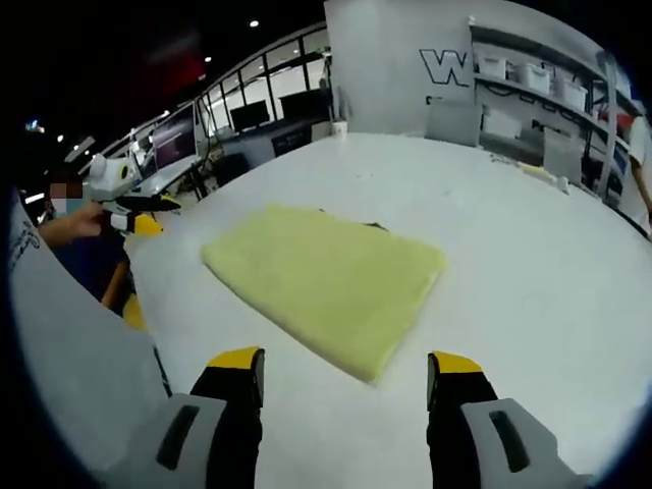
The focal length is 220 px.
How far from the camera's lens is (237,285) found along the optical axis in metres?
0.30

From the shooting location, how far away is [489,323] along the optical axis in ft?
0.66

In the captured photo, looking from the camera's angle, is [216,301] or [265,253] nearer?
[216,301]

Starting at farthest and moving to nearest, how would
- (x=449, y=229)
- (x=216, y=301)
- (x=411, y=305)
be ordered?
(x=449, y=229) → (x=216, y=301) → (x=411, y=305)

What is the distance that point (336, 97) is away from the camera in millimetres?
2067

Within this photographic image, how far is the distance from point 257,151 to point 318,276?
242.9 cm

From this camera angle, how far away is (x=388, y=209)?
0.41 meters

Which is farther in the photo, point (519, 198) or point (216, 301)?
point (519, 198)

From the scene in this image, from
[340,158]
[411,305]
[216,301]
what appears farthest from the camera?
[340,158]

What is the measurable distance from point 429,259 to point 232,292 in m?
0.29

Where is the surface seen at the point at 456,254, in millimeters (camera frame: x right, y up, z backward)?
(184, 0, -295)

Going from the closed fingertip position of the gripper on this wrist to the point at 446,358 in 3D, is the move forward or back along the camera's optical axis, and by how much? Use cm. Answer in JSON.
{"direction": "back", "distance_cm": 4.4}

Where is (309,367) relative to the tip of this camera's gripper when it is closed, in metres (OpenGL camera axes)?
(-0.040, -0.064, -0.076)

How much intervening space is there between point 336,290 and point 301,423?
16.7 centimetres

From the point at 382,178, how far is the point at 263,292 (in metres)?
0.41

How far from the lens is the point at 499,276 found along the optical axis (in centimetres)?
24.8

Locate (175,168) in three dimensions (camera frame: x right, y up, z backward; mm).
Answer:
(-639, 340, -628)

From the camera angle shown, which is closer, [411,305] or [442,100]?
[411,305]

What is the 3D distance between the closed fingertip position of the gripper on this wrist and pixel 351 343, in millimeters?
98

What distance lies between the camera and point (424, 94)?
187.0 cm

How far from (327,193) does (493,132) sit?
1977 mm

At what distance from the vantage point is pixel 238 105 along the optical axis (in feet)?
12.47

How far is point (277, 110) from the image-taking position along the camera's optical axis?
3.54 meters

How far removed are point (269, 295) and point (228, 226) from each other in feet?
0.87

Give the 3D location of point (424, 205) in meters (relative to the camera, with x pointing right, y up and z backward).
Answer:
(0.178, 0.100, -0.406)

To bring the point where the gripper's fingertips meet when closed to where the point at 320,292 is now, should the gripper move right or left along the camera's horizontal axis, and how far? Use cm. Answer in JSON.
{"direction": "left", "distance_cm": 3.3}

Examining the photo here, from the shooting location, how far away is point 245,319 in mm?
259
